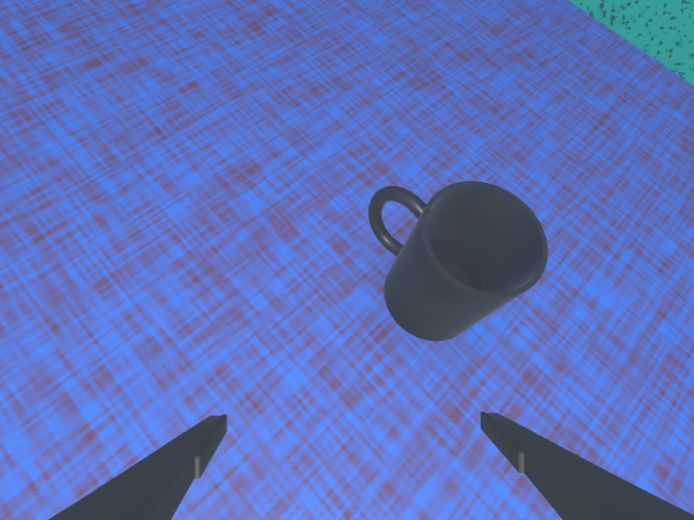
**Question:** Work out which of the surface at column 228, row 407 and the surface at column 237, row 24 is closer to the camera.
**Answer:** the surface at column 228, row 407

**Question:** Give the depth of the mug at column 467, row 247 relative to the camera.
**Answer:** 30.4 cm

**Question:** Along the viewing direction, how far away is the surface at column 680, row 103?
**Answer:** 45.7 cm

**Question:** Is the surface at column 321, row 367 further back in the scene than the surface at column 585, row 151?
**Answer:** no

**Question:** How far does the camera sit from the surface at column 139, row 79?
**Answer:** 37.1 cm

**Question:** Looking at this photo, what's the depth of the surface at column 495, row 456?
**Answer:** 27.5 cm

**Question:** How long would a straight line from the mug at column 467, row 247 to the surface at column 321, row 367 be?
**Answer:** 13.9 cm

